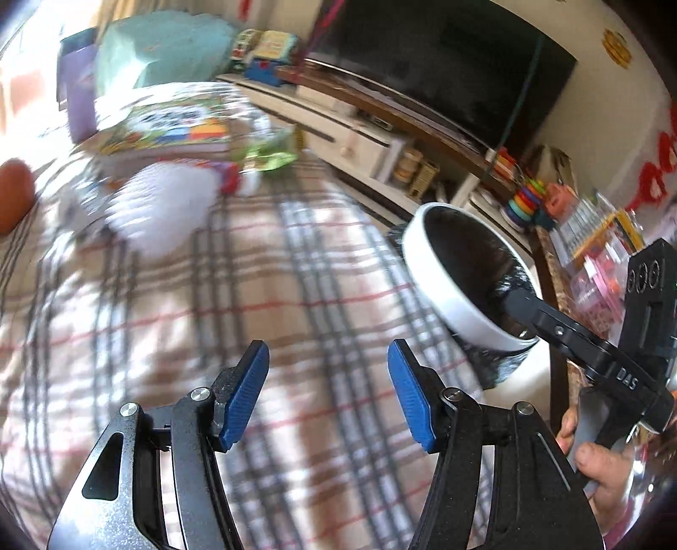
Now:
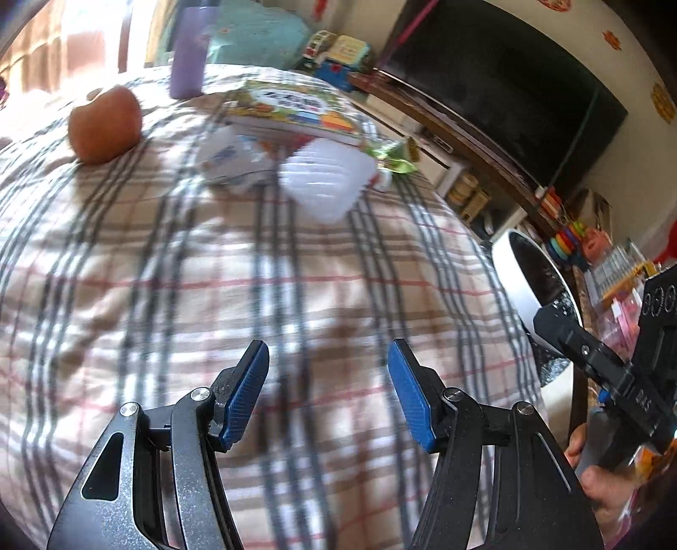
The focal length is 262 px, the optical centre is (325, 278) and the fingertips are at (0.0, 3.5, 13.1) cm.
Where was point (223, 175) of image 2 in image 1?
[78, 228]
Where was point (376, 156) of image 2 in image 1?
[244, 157]
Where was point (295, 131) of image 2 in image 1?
[158, 155]
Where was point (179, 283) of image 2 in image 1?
[48, 342]
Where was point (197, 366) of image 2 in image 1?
[63, 414]
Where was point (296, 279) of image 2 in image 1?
[126, 326]
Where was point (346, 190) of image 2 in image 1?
[164, 219]
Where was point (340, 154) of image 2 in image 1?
[155, 180]
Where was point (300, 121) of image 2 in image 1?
[164, 142]
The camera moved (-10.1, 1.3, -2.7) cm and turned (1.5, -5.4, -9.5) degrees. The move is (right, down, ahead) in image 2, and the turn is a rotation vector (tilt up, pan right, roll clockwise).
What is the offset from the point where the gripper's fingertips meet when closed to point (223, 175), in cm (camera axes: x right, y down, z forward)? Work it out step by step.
In image 1: (78, 228)
Lens distortion: too large to triangulate
Estimated depth ≈ 18.3 cm
Right of the camera ≈ -8.0 cm
Down from the camera ≈ -8.1 cm
From the fingertips = (right, down, depth) − fingertips = (-8.0, -8.1, 18.3) − (0.0, 3.5, 13.1) = (-8.0, -11.6, 5.2) cm
Between the fingers? no
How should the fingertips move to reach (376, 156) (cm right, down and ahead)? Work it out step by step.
In image 1: (244, 157)
Lens distortion: too large to triangulate
Estimated depth ≈ 29.4 cm
Right of the camera ≈ 6.2 cm
Down from the camera ≈ -15.0 cm
From the fingertips = (right, down, depth) − fingertips = (6.2, -15.0, 29.4) − (0.0, 3.5, 13.1) = (6.2, -18.5, 16.3) cm
Between the fingers? no
